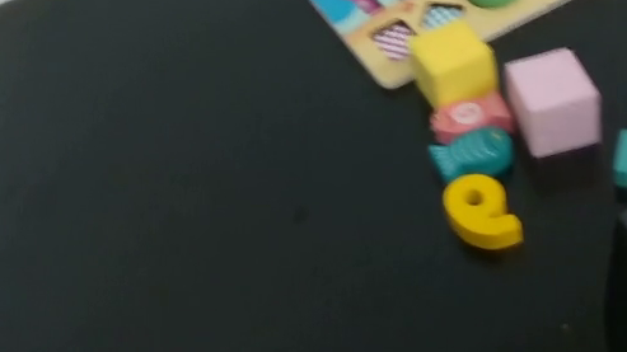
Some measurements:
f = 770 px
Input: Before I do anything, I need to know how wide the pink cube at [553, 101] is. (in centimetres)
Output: 4.3 centimetres.
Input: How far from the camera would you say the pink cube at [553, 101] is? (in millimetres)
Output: 375 millimetres.
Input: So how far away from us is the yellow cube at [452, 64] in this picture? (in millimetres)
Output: 411 millimetres.
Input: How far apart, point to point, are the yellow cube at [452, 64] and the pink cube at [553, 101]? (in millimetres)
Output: 61 millimetres.
